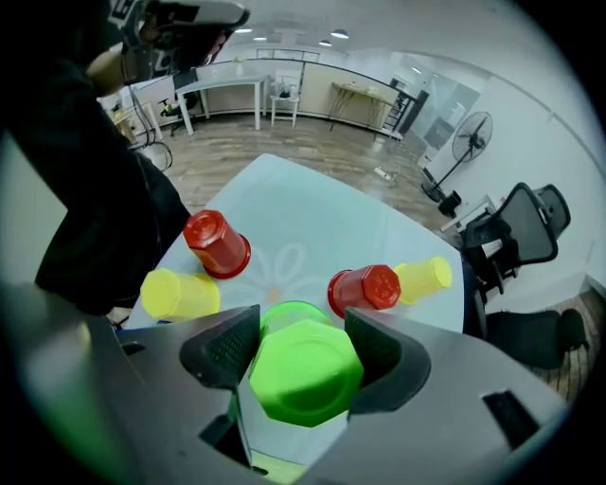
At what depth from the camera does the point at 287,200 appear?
0.854 feet

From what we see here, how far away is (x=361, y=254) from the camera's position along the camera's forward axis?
233mm

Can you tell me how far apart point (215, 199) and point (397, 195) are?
6.243 ft

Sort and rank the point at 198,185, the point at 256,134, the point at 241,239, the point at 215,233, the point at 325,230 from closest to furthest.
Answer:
1. the point at 215,233
2. the point at 241,239
3. the point at 325,230
4. the point at 198,185
5. the point at 256,134

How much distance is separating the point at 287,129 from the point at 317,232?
2.34 metres

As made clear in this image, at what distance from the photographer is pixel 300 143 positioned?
170.4cm

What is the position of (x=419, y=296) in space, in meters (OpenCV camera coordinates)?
(0.184, 0.091, 0.180)

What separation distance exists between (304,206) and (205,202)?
1.23 metres

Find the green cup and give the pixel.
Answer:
(305, 372)

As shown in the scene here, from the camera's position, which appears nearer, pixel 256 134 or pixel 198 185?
pixel 198 185

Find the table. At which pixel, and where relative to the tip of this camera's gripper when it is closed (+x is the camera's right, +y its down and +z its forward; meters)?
(312, 205), offset (0.025, -0.118, 0.158)

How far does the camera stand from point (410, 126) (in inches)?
87.73

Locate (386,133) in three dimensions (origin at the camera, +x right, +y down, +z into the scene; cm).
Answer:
(177.3, -225.2, 236.1)

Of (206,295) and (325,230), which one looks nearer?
(206,295)

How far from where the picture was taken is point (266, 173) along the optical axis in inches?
11.26

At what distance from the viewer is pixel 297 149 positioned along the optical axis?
1.63 meters

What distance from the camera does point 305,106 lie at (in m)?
2.00

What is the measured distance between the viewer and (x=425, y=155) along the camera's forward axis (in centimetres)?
194.6

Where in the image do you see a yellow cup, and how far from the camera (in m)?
[423,278], 0.166 m

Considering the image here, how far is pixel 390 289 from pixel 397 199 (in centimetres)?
179.0
